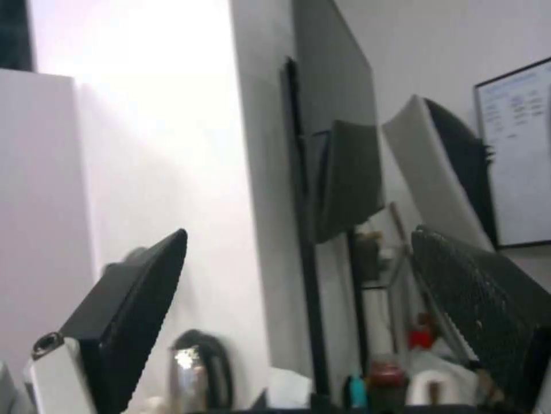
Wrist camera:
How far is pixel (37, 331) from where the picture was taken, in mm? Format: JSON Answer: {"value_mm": 1066}
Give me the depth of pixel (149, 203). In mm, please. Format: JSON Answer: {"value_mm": 1026}
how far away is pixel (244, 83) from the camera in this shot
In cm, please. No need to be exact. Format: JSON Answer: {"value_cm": 83}
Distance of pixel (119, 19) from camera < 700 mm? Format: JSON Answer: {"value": false}
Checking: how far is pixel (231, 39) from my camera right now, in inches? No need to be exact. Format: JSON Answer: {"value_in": 32}
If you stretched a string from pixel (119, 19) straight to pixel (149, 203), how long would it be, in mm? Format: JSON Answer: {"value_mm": 526}
